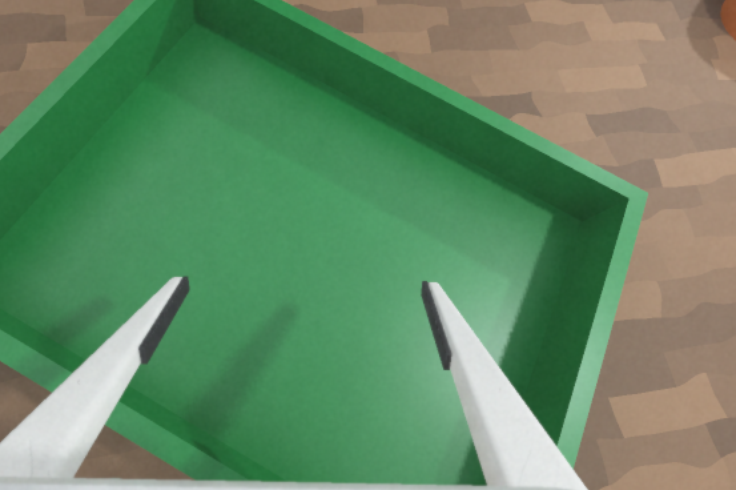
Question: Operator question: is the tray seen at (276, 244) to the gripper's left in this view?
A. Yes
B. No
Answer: A

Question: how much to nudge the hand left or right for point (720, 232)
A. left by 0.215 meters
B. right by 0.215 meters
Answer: B

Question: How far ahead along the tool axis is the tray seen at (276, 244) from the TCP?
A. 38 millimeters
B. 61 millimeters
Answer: B

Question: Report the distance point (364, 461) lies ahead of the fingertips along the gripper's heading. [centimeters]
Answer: 0.6 centimeters.

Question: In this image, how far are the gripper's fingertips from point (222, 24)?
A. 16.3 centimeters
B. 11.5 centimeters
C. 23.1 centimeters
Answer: A

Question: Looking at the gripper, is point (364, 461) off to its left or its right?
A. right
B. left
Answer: A

